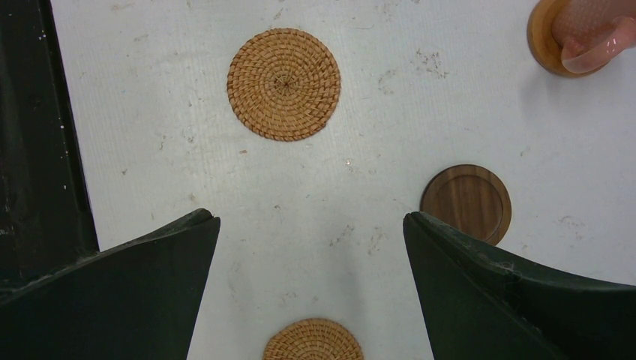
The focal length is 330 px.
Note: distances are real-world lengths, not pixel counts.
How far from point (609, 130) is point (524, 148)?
89mm

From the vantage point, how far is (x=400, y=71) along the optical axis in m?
0.317

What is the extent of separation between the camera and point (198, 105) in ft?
1.021

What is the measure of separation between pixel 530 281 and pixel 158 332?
0.325 feet

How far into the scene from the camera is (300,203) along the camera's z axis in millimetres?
315

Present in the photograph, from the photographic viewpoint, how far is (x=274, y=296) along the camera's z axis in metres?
0.316

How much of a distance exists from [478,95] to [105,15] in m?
0.370

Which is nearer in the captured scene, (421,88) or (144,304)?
(144,304)

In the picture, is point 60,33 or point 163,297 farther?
point 60,33

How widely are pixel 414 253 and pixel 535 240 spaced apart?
0.848ft

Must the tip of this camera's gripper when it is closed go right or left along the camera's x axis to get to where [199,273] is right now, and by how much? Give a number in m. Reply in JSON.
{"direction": "left", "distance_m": 0.043}

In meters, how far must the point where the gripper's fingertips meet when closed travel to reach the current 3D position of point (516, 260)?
0.084

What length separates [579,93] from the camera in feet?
1.055

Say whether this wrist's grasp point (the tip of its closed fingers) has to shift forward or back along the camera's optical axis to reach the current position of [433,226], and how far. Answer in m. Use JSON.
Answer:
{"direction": "back", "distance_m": 0.031}

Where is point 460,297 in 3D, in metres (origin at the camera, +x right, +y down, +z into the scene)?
(0.043, 0.035, 0.096)

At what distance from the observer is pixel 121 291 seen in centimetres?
7.7

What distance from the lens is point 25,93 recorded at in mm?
306

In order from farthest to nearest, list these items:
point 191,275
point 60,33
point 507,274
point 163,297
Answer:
point 60,33
point 191,275
point 163,297
point 507,274

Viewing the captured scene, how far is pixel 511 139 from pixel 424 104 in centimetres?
9.5

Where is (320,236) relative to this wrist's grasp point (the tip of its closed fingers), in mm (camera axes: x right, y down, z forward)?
(8, 37, 167)

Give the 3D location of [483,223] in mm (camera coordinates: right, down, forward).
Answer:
(164, 43, 316)

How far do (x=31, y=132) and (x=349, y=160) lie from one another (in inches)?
12.00

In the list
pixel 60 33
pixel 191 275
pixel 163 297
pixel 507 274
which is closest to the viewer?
pixel 507 274

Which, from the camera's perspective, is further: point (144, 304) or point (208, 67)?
point (208, 67)

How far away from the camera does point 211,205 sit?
12.32 inches

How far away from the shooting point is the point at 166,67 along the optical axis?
1.017 feet

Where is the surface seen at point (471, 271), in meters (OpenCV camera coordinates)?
(0.043, 0.025, 0.088)
